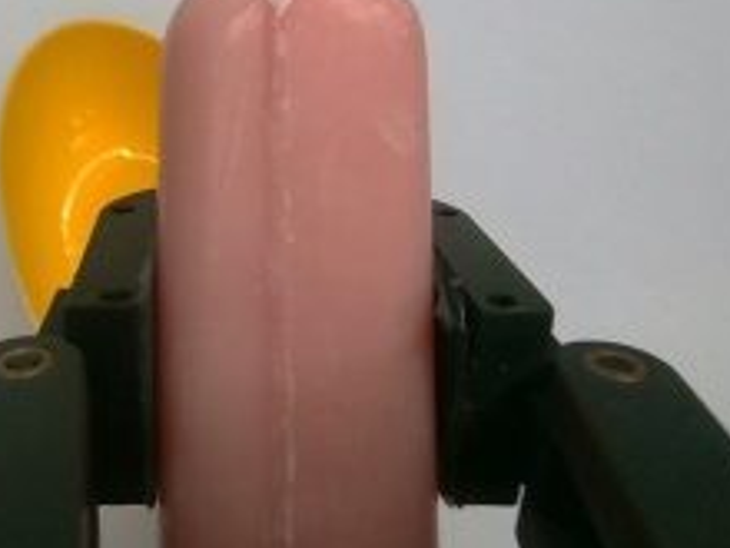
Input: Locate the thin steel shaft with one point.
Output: Not in this picture.
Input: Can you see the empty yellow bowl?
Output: Yes.
